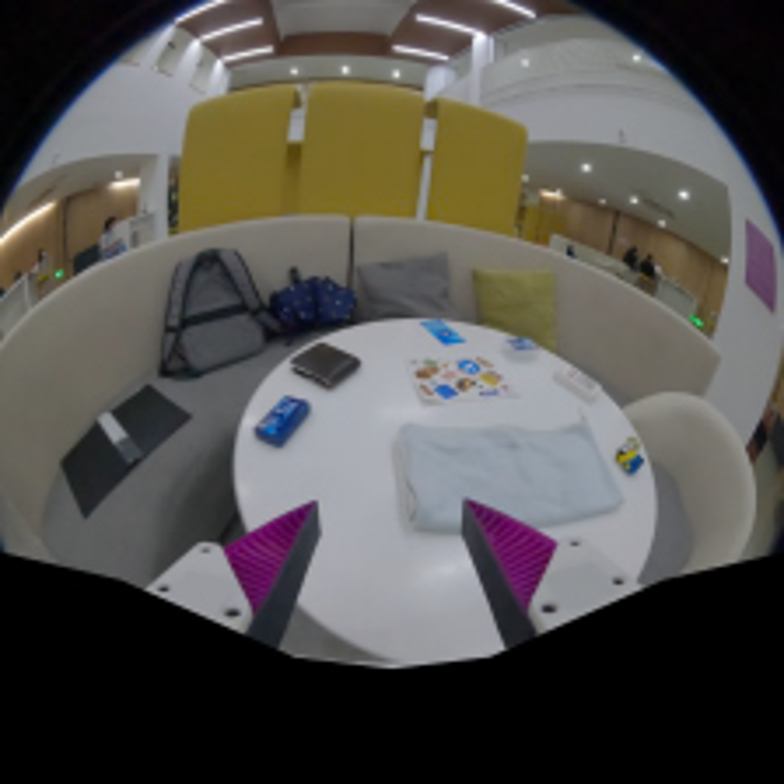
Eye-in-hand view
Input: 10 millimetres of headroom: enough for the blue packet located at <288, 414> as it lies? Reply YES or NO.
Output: NO
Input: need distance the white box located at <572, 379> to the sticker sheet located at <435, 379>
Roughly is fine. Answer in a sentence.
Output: The direct distance between the white box located at <572, 379> and the sticker sheet located at <435, 379> works out to 341 millimetres.
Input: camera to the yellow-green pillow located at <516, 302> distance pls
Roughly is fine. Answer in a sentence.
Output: From the look of it, the yellow-green pillow located at <516, 302> is 1268 millimetres from the camera.
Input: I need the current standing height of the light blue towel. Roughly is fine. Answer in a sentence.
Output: The light blue towel rises 31 millimetres from the table.
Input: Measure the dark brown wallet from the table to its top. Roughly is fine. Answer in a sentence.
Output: The dark brown wallet rises 28 millimetres from the table.
